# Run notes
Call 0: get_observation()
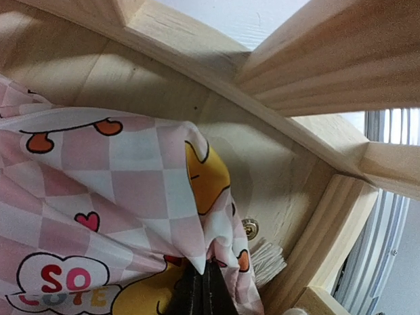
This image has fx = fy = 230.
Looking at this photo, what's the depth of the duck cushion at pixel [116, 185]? 7.4 cm
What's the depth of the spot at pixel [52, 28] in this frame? 8.3 cm
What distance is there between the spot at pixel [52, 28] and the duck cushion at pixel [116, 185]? 8.7 cm
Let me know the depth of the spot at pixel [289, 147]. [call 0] 11.2 cm
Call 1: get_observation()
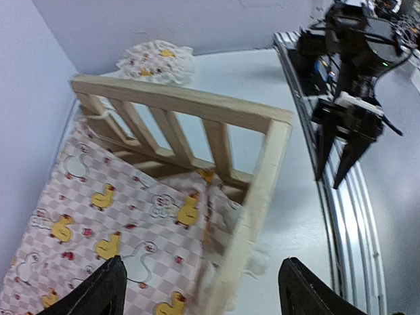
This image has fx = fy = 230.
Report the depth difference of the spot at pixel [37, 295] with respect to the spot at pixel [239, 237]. 8.1 cm
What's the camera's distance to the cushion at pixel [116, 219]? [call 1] 31.9 cm
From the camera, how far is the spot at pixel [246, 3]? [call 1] 59.4 cm
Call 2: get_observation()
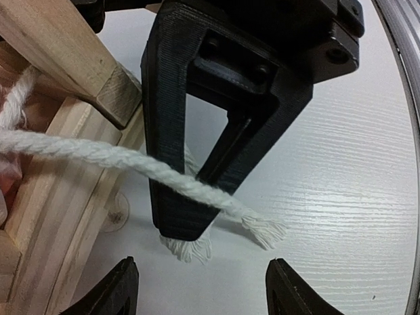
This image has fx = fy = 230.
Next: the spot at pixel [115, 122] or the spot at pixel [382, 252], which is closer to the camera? the spot at pixel [115, 122]
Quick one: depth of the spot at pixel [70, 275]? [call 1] 25.5 cm
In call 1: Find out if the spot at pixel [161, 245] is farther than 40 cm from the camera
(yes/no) no
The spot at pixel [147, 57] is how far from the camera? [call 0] 9.4 cm
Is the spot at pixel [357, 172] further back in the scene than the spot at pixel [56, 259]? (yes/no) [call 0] yes
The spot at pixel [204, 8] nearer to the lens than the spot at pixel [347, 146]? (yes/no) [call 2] yes
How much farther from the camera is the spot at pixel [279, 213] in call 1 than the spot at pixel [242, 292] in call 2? 29.5 cm
